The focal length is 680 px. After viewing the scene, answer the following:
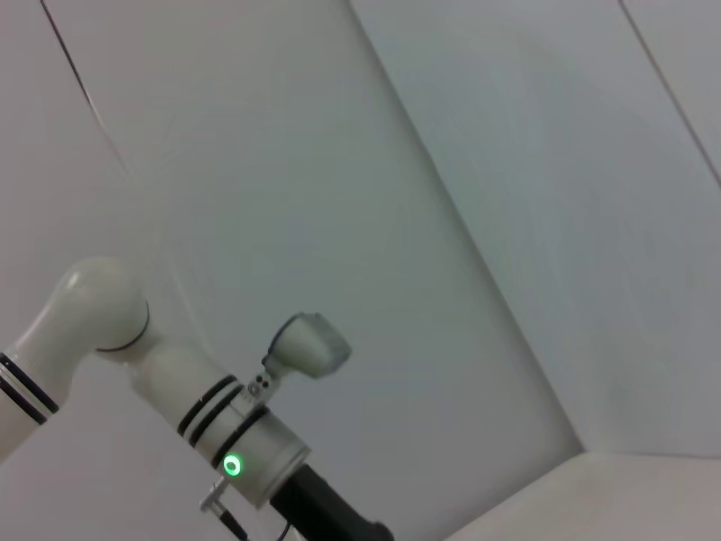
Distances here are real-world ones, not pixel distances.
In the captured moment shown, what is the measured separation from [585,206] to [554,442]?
0.356 metres

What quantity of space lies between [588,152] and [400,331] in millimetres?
335

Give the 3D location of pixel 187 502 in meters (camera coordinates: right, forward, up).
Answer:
(-0.208, 0.794, -0.266)

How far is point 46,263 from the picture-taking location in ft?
2.579

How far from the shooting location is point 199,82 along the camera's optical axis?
887 millimetres

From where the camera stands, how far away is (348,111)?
0.949m

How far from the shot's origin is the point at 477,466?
2.975 ft

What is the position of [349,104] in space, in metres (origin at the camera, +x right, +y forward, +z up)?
(-0.026, 0.951, 0.234)

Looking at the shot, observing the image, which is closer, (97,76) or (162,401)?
(162,401)

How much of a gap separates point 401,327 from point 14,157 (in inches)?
20.16

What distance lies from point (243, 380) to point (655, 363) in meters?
0.482

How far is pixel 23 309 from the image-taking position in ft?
2.522

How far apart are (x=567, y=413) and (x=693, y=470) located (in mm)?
215

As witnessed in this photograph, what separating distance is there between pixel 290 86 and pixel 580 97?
0.401 metres

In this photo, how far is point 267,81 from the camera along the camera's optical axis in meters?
0.918

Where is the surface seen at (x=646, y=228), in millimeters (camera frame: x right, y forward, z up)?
(288, 712, 46)

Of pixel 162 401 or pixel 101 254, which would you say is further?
pixel 101 254

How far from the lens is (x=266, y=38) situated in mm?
929

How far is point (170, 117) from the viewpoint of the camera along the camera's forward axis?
0.866 metres

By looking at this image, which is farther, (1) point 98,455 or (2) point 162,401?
(1) point 98,455

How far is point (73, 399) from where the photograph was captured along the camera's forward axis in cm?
76.7
